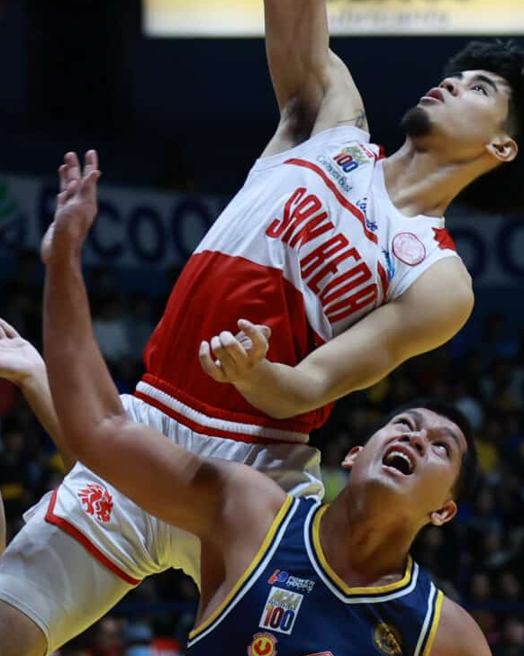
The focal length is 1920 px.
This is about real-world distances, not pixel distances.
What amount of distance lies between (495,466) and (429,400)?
10.8 meters

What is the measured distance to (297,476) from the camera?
4537 mm

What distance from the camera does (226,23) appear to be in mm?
19028

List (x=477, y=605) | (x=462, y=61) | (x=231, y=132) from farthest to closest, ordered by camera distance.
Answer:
(x=231, y=132) > (x=477, y=605) > (x=462, y=61)

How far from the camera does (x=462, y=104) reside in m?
4.89

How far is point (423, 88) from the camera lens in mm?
19239

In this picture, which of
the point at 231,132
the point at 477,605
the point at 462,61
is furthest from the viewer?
the point at 231,132

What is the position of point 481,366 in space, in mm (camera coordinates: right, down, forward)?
(1857, 322, 16410)

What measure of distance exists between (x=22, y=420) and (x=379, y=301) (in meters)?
8.84

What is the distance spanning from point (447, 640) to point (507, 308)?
13.9 m

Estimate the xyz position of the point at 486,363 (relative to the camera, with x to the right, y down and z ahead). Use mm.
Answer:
(1933, 304, 16679)

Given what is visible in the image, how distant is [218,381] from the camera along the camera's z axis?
4.33 metres

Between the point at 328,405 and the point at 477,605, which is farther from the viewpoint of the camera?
the point at 477,605

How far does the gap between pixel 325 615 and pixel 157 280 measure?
41.2 ft

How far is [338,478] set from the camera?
1327 centimetres

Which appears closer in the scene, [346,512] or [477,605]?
[346,512]

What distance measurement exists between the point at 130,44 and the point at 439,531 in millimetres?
7135

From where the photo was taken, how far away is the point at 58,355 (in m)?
4.06

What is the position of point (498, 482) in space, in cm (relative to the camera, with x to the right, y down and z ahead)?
(182, 119, 1493)

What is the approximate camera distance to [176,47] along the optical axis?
62.3 feet

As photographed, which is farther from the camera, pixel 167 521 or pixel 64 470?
pixel 64 470

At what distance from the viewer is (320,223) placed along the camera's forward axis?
4599mm

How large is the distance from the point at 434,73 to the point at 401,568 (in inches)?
603
